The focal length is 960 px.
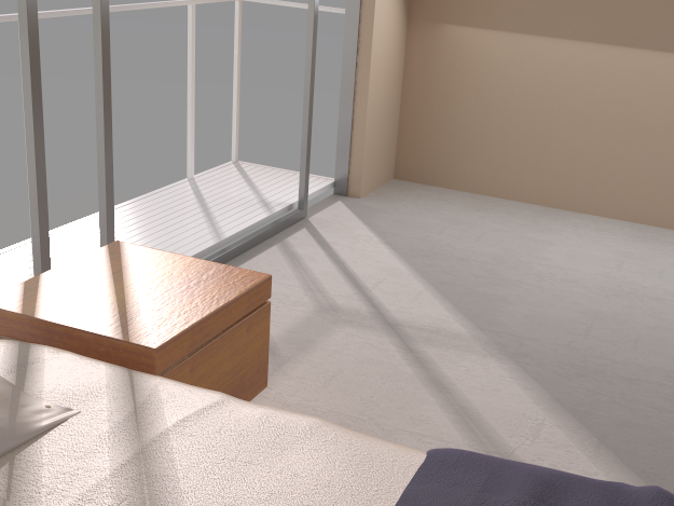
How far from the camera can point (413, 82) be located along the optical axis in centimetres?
612

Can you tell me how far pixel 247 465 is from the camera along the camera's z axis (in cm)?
191

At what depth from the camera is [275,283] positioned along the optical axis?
443 cm

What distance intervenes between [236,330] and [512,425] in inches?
43.3

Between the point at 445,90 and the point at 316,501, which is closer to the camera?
the point at 316,501

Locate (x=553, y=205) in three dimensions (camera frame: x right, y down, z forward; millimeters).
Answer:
(1363, -299, 5968)

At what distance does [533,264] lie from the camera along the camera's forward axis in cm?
492

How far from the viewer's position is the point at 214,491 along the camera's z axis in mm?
1819

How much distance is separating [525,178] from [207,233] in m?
2.21

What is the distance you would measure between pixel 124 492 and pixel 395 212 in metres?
3.98

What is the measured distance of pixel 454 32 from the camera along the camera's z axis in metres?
5.93

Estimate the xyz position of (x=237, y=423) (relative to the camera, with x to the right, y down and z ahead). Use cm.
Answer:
(-21, 37, 207)

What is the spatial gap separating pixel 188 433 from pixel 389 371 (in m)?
1.70

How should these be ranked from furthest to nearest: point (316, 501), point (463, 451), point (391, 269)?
point (391, 269), point (463, 451), point (316, 501)

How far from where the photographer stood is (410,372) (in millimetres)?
3636

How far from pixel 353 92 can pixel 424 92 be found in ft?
2.10

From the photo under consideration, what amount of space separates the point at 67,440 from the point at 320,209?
3.70m

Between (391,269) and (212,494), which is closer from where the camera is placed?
(212,494)

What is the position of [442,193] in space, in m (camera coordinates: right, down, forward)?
(0.68, -0.38, 6.10)

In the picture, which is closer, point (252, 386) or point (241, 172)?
point (252, 386)

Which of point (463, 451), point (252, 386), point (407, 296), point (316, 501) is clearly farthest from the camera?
point (407, 296)

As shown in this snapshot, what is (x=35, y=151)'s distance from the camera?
128 inches

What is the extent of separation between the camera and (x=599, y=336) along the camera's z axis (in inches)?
161
